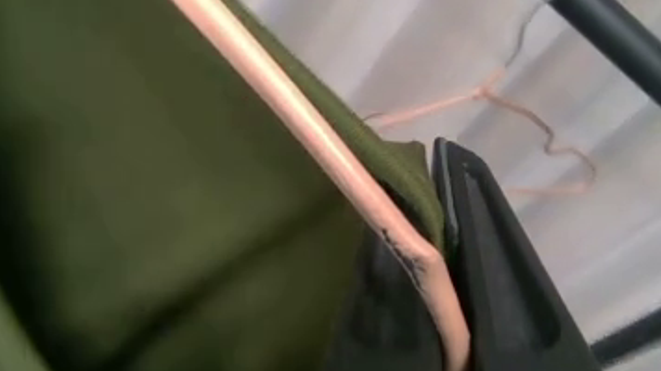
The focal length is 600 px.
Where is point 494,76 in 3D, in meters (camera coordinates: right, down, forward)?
(0.287, -0.191, 1.030)

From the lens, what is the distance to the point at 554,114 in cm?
101.2

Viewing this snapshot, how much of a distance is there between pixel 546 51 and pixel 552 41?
18 millimetres

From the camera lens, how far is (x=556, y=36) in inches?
37.03

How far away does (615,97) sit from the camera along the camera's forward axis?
947mm

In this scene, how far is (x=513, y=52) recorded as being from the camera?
99.1 cm

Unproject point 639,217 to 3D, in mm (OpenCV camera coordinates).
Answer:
(557, 59, 1040)

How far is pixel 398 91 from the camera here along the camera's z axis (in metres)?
1.139

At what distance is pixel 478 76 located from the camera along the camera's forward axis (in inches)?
41.30

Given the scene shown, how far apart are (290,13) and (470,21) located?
0.360 m

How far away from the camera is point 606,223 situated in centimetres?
107.6

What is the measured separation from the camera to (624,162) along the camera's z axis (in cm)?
100.0

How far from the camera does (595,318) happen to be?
118.6cm

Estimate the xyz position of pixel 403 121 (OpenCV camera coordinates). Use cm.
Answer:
(14.1, -12.5, 115.5)
